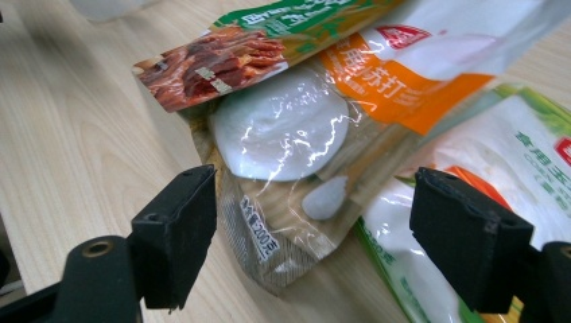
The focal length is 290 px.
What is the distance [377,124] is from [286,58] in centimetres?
7.7

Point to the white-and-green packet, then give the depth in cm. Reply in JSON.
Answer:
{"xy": [525, 167], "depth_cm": 15.5}

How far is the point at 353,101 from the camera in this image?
175 mm

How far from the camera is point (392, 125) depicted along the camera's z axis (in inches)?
5.72

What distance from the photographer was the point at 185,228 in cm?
7.2

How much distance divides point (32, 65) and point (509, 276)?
0.378 m

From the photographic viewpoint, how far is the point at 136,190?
0.194 m

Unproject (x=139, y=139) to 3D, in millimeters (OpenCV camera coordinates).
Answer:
(-109, -17, 219)

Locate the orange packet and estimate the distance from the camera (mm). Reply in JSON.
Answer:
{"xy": [350, 128], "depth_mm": 166}

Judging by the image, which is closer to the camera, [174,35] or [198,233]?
[198,233]

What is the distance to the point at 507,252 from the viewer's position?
0.212 ft

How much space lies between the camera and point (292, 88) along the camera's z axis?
181 mm

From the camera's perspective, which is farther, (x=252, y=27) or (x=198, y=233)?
(x=252, y=27)

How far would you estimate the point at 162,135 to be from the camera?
0.721 ft

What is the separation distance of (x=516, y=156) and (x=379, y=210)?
3.57 inches

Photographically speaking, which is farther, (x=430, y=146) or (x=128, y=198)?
(x=128, y=198)

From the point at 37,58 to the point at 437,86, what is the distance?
0.351 m

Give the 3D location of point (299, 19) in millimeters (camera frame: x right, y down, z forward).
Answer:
(13, -125, 256)

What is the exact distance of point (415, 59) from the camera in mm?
172
